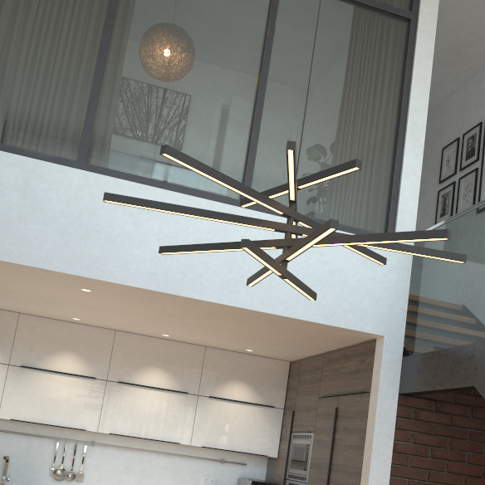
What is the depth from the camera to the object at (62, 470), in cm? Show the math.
Edges: (66, 442), (66, 481)
Actual size parallel to the image plane ≈ 35.2 cm
Size in pixels = 481 − 442 = 39 px
Focal length ≈ 740 px
Depth = focal length × actual size / size in pixels = 740 × 35.2 / 39 = 667.9 cm
